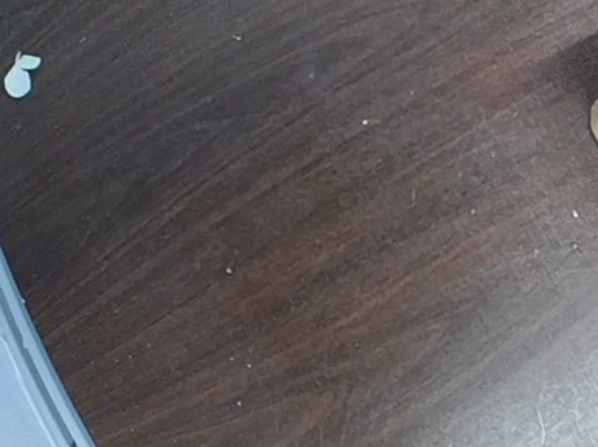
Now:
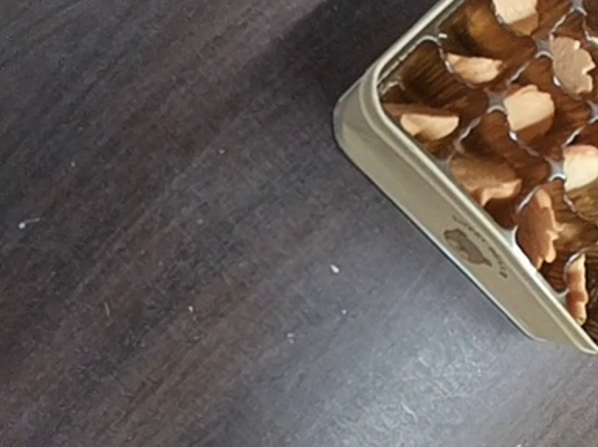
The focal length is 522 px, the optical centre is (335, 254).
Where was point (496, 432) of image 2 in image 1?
out of view
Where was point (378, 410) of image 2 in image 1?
[581, 329]
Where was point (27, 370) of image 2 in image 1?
[337, 222]
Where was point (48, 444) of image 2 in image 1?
[333, 282]
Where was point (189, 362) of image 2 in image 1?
[461, 249]
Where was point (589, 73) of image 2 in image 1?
out of view
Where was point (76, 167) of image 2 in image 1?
[414, 96]
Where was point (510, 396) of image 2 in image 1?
out of view
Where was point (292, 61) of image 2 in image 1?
[569, 68]
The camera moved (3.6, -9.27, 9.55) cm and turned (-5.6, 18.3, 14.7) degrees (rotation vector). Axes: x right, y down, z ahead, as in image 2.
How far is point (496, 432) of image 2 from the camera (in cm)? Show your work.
Same point in image 1: out of view, so can't triangulate
Depth ≈ 27.8 cm
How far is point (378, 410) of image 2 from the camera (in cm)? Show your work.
Same point in image 1: (581, 329)
Lens distortion: too large to triangulate
Depth ≈ 25.9 cm
